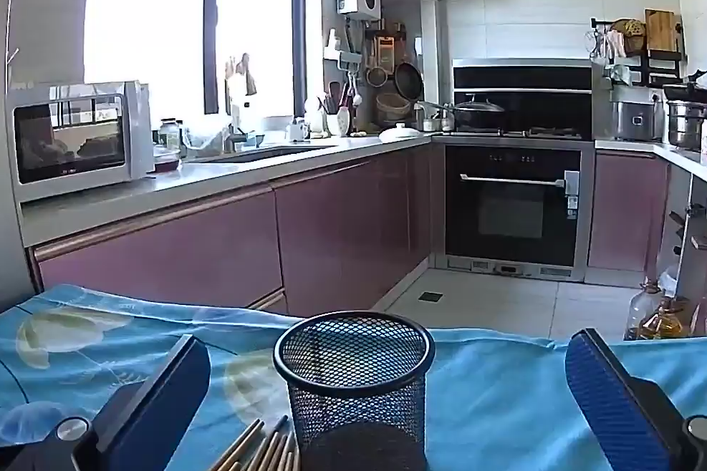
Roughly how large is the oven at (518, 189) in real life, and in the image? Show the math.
Physical span ≈ 77.3 cm
Edges: (513, 275), (521, 138)
Apparent span = √((521 - 513)² + (275 - 138)²) = 137 px
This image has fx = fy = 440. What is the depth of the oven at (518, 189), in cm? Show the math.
Distance = focal length · physical span / apparent span = 440 · 77.3 / 137 = 248.3 cm
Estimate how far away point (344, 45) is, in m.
2.508
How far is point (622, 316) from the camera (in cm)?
186.9
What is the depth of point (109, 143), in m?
0.884
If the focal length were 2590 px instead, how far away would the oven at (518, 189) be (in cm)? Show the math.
Distance = focal length · physical span / apparent span = 2590 · 77.3 / 137 = 1461.4 cm
